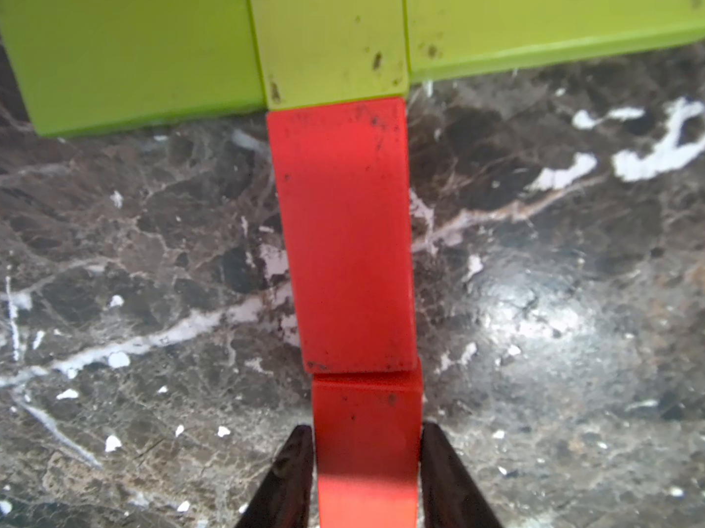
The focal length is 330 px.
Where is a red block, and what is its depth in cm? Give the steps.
Position in the image: (338, 146)
Endpoints: (334, 105), (364, 371)
Span in the image = √((364 − 334)² + (371 − 105)²) = 268 px
True span ≈ 5.9 cm
Depth = focal length × true span ÷ span in the image = 330 × 5.9 ÷ 268 = 7.3 cm
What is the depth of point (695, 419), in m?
0.095
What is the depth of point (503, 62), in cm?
6.8
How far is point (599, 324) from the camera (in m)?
0.090
